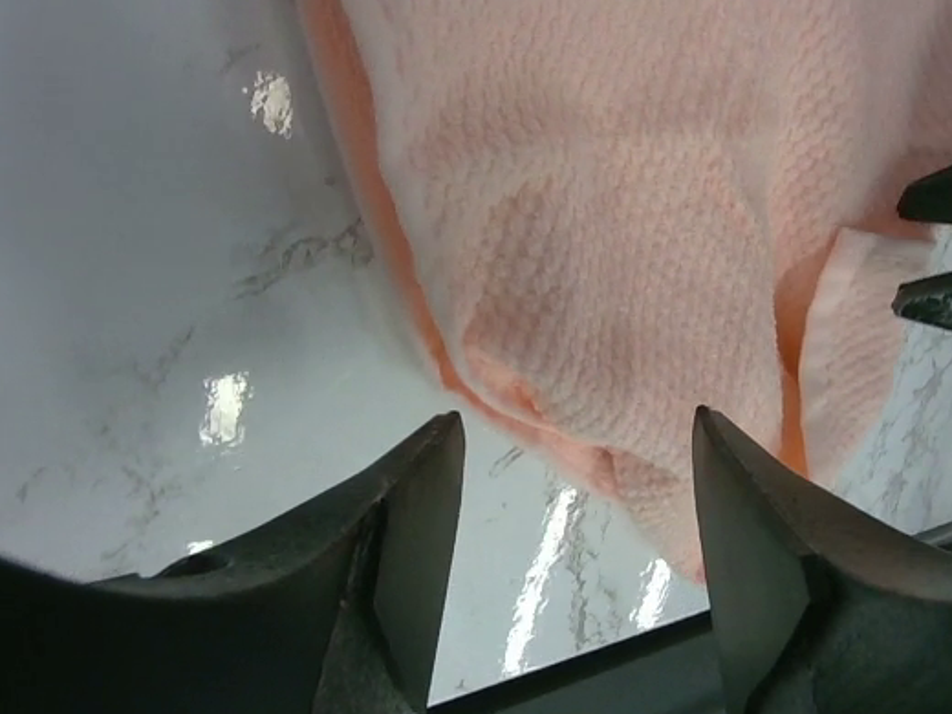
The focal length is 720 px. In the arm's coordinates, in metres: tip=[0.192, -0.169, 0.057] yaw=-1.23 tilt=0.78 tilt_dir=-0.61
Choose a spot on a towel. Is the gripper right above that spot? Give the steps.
Towel: at (634, 123)
Going straight down, the gripper lands at: (499, 375)
Error right in the picture: about 0.045 m
Error up in the picture: about 0.052 m
Picture right, in the arm's axes = (cos(yaw), sin(yaw)) = (cos(-1.23), sin(-1.23)) = (0.334, -0.942)
Picture up, in the arm's axes = (-sin(yaw), cos(yaw)) = (0.942, 0.334)
Move = error right * picture right + error up * picture up = 0.045 * (0.334, -0.942) + 0.052 * (0.942, 0.334) = (0.064, -0.025) m
Target = tip + move = (0.192, -0.169) + (0.064, -0.025) = (0.256, -0.194) m
Distance to move = sqrt(0.064^2 + (-0.025)^2) = 0.069 m
Lined up (within 0.02 m)? 0.069 >= 0.02, so no
